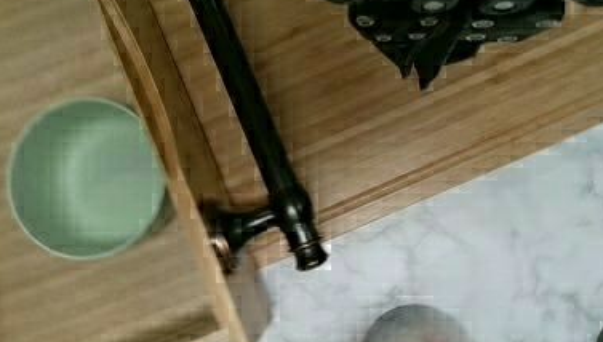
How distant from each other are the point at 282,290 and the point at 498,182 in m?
0.20

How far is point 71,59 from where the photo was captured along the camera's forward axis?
0.41 m

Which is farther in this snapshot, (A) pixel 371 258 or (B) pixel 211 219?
(A) pixel 371 258

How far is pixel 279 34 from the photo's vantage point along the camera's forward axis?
16.08 inches

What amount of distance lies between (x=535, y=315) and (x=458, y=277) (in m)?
0.07

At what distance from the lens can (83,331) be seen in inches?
15.66

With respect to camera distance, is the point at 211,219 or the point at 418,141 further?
the point at 418,141

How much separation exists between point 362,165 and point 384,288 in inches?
4.05

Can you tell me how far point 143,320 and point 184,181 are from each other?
0.15m

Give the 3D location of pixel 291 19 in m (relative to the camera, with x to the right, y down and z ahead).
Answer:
(-0.008, -0.125, 0.408)

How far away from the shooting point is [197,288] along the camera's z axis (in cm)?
39.6

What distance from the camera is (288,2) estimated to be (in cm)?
40.9

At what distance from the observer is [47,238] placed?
14.01 inches

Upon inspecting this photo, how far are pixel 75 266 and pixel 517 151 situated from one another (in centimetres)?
36.3

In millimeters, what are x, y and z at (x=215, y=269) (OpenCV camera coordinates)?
(-51, 59, 298)

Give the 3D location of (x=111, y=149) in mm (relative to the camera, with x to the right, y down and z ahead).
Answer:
(-150, -17, 395)

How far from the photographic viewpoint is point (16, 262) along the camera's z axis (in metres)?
0.41

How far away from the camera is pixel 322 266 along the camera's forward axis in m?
0.41

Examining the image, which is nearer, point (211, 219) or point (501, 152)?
point (211, 219)

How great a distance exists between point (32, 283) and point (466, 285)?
347 mm

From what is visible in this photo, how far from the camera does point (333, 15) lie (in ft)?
1.33
